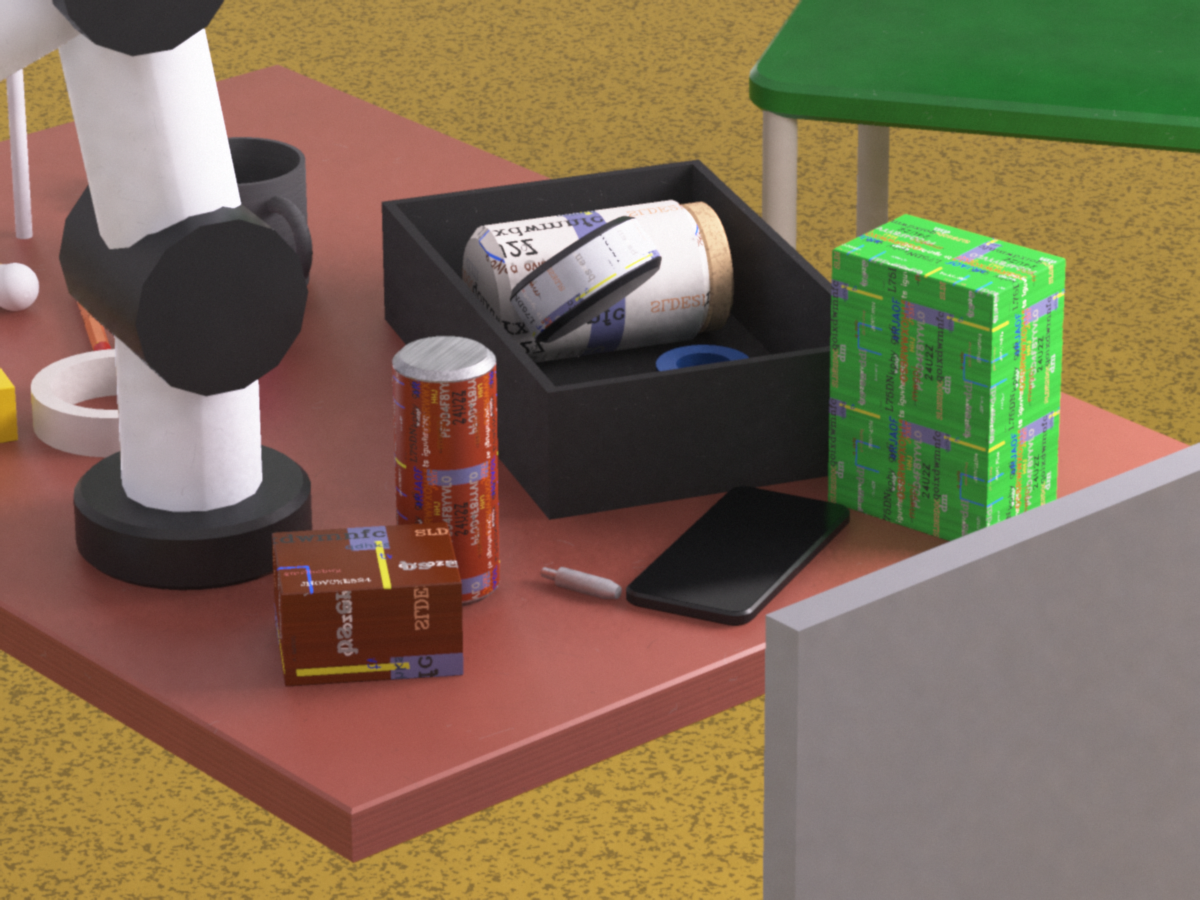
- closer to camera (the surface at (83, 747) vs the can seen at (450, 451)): The can seen at (450, 451).
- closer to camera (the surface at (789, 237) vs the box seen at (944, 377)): The box seen at (944, 377).
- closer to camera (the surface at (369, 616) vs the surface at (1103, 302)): The surface at (369, 616).
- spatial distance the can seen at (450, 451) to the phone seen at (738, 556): 0.18 m.
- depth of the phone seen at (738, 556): 2.44 m.
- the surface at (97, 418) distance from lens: 2.58 m.
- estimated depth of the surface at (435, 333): 2.67 m.
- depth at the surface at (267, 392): 2.67 m.
